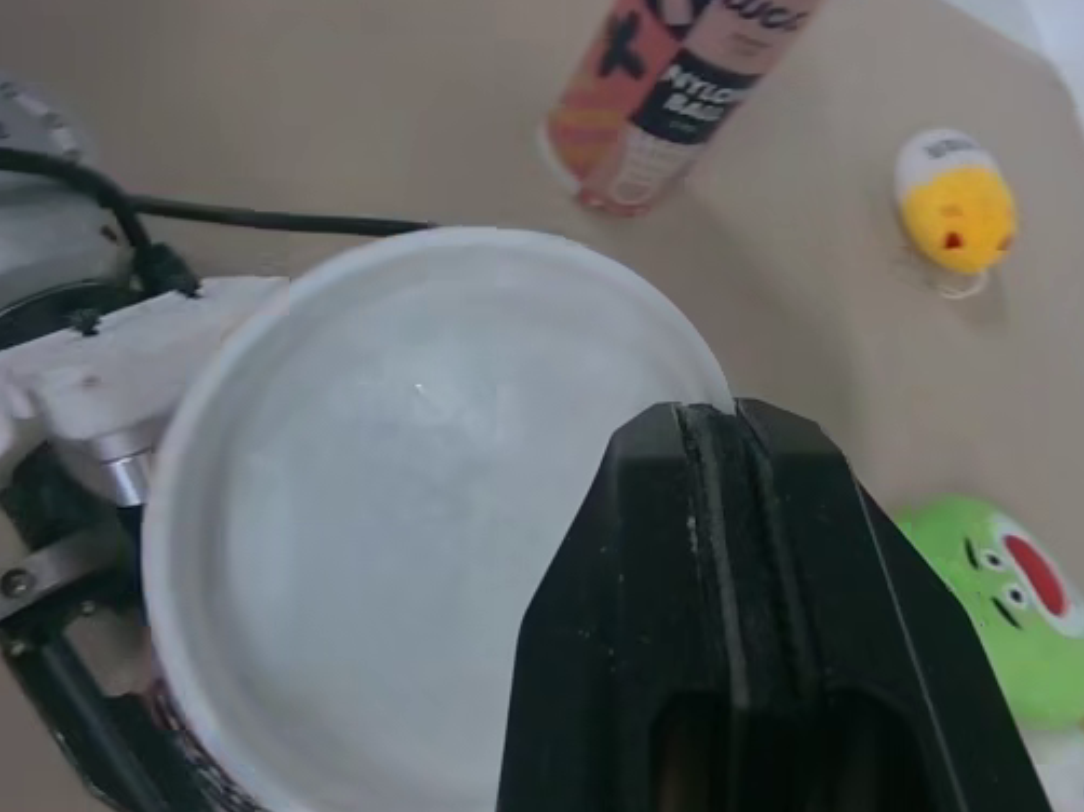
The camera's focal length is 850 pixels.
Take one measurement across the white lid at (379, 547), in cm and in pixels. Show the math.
Real size ≈ 6.8 cm
Edge pixels: (247, 791), (549, 235)
Apparent size = √((549 - 247)² + (791 - 235)²) = 633 px
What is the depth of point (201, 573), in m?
0.093
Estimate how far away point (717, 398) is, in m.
0.104
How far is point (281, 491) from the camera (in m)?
0.100
